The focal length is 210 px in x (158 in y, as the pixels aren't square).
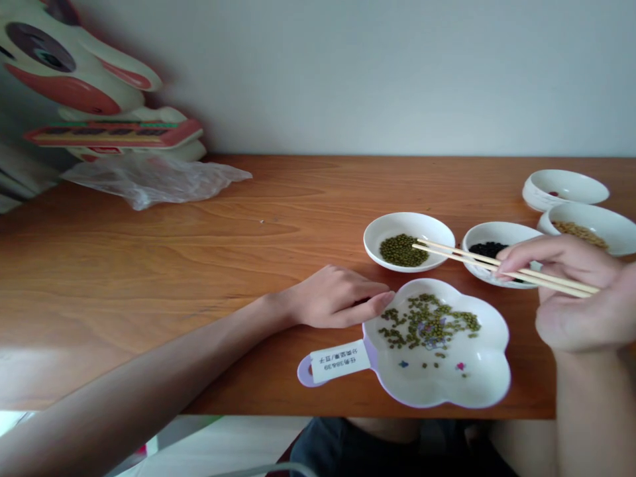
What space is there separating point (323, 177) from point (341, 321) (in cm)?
38.3

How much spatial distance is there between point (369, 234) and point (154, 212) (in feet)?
1.364

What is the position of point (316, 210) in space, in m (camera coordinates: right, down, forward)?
(0.001, -0.068, 0.395)

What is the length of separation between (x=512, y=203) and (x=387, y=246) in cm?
27.2

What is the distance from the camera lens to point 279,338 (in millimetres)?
246

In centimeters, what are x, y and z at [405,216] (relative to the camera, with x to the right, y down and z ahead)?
(12.3, -4.2, 27.1)

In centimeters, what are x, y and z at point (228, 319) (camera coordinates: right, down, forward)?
(-8.6, 10.9, 24.0)

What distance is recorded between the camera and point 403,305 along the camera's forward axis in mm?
234

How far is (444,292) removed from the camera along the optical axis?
21.6 cm

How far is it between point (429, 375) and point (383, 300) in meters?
0.106

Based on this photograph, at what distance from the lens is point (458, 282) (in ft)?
0.807

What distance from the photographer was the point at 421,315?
221mm

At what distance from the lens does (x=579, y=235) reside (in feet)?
0.712

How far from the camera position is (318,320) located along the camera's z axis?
21.9cm

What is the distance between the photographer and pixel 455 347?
19.1 cm

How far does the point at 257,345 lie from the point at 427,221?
0.927 ft

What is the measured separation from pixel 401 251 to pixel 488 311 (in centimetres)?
13.9

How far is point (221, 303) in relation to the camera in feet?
1.001
